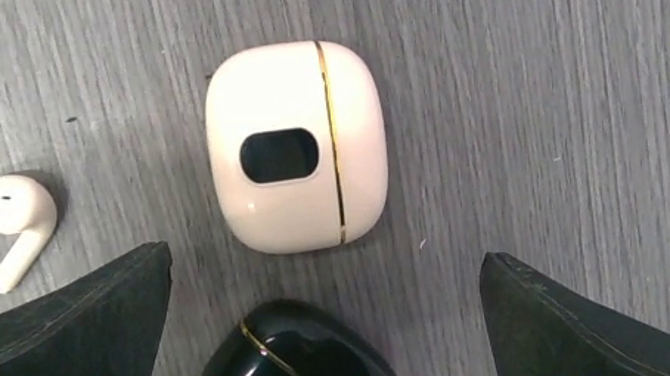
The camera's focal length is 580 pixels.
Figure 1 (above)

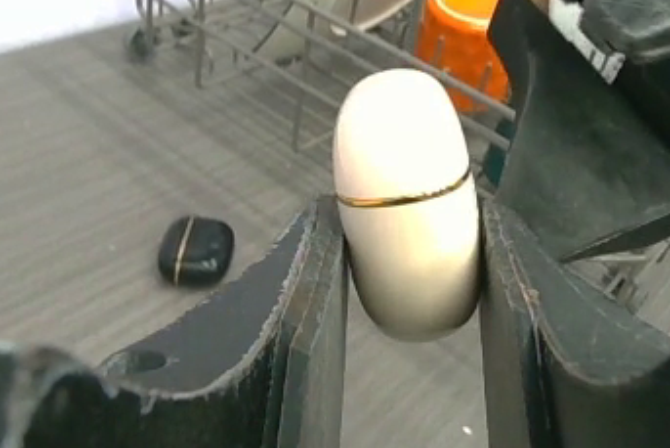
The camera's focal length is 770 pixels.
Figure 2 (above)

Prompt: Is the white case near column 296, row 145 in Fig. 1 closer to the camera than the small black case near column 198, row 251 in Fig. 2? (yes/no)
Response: yes

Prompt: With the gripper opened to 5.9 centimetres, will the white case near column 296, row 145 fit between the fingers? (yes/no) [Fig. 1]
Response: yes

